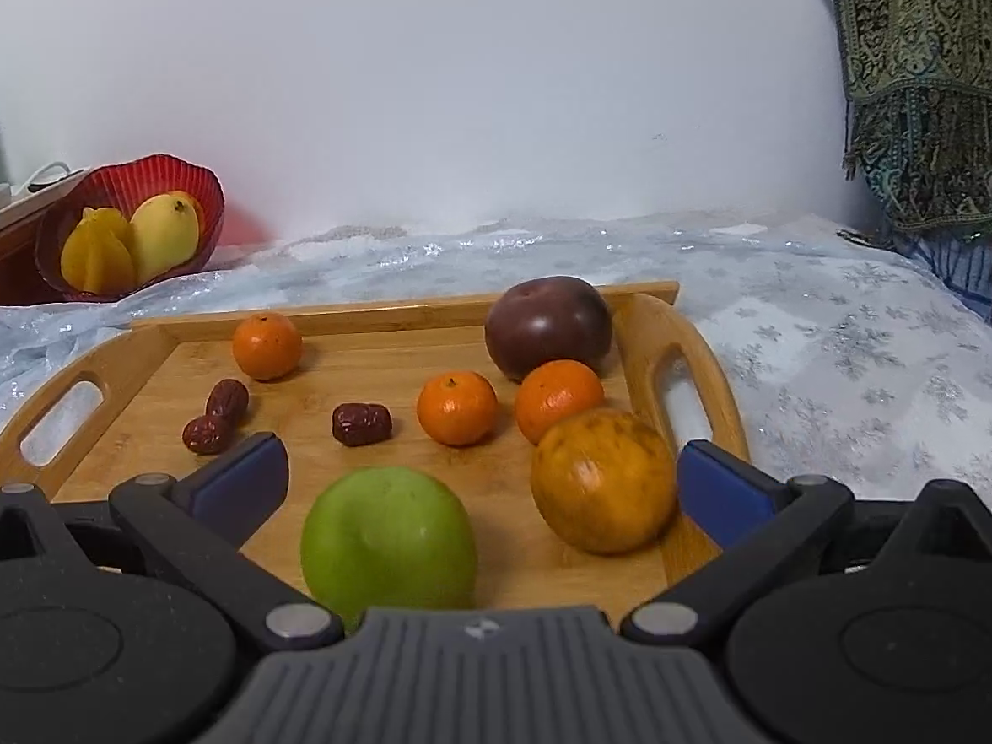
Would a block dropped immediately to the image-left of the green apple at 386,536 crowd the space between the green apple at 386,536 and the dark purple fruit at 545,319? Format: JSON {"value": "no"}
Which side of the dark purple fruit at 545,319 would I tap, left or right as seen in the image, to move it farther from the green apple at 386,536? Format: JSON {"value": "left"}
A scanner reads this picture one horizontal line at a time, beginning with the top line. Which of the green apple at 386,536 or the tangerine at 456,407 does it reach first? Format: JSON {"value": "the tangerine"}
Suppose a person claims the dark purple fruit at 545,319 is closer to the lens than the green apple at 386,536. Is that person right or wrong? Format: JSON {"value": "wrong"}
